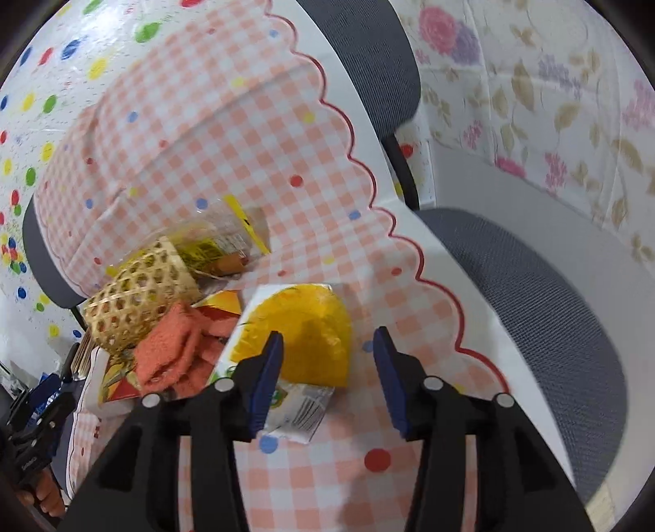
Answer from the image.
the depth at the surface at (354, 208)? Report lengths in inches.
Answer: 11.9
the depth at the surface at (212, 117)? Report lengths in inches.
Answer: 8.5
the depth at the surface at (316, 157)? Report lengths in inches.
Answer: 10.2
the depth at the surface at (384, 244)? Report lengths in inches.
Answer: 9.6
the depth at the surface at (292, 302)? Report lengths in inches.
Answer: 6.8
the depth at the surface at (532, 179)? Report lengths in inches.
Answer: 11.5
